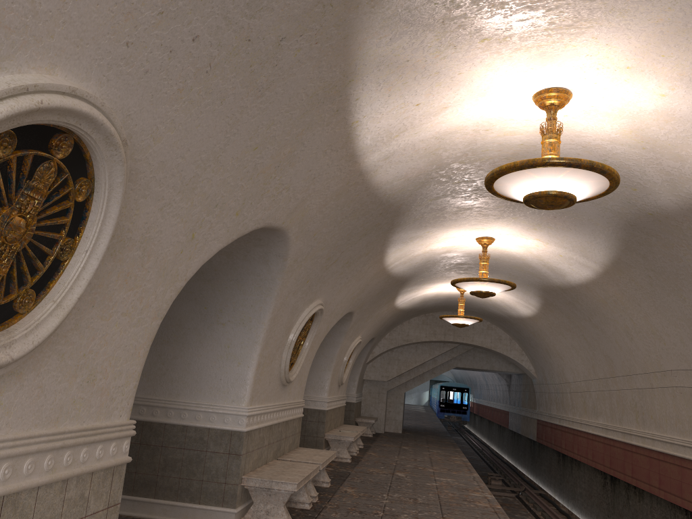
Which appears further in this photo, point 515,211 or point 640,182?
point 515,211

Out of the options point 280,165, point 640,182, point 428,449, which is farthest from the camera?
point 428,449

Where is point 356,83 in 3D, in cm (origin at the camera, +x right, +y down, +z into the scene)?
(7, -118, 401)

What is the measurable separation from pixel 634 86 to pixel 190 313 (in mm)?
4765

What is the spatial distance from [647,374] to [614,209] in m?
4.03

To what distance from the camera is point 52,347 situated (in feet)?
9.44

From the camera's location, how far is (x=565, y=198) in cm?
454

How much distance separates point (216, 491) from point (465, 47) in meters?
4.97

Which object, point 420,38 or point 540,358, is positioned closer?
point 420,38

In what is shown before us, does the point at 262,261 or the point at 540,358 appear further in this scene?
the point at 540,358

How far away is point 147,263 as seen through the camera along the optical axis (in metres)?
3.52

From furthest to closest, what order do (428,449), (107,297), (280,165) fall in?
(428,449)
(280,165)
(107,297)

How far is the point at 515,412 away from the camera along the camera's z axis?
73.9 feet

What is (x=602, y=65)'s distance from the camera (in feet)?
14.3

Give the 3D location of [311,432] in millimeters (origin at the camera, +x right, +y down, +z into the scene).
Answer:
(-693, 3518, 12163)

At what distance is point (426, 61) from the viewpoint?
13.5 ft

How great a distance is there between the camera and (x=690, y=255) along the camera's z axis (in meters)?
6.58

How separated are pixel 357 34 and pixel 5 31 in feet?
6.66

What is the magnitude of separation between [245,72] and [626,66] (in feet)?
9.25

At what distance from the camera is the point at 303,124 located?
406 centimetres

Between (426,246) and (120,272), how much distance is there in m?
6.91

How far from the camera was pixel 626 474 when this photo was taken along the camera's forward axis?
34.9ft

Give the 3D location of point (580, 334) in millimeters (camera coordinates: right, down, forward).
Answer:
(4725, 1516, 12058)
